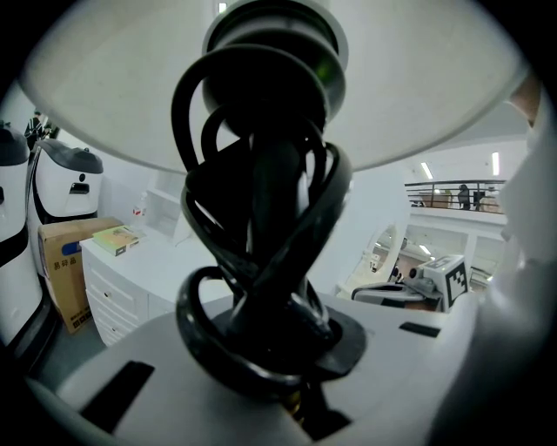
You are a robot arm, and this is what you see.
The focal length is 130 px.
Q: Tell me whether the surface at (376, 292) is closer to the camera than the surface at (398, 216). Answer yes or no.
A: yes
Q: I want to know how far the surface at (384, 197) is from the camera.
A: 4.2ft
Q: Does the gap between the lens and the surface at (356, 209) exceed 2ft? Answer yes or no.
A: yes
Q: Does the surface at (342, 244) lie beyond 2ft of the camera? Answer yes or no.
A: yes
